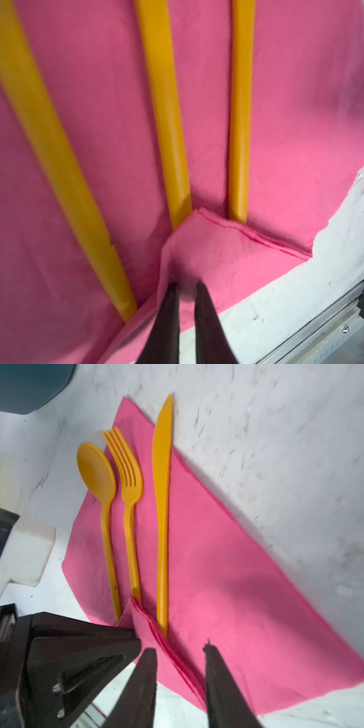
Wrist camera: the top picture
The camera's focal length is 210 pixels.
Question: gripper-frame offset to the handles near (165, 109)? Give it in cm.
Answer: Left by 0.6 cm, up by 7.8 cm and back by 0.1 cm.

